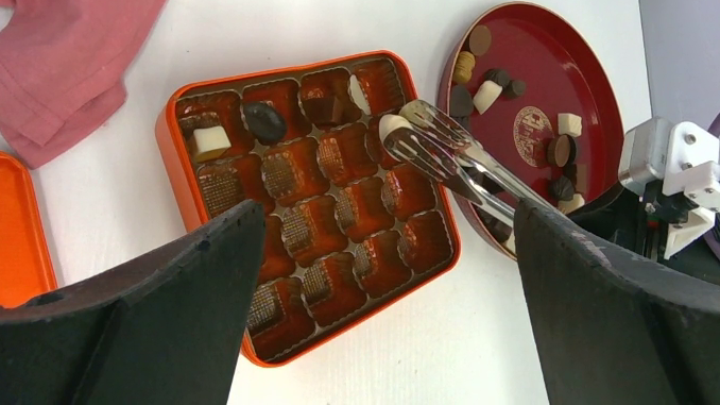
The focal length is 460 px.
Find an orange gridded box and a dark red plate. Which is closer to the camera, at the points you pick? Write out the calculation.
Orange gridded box: at (362, 237), depth ≈ 35.0 cm
Dark red plate: at (537, 49), depth ≈ 55.8 cm
Depths: 35.0 < 55.8
Closer to the camera: orange gridded box
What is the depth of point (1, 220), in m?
0.257
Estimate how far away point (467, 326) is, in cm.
43.8
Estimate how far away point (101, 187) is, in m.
0.289
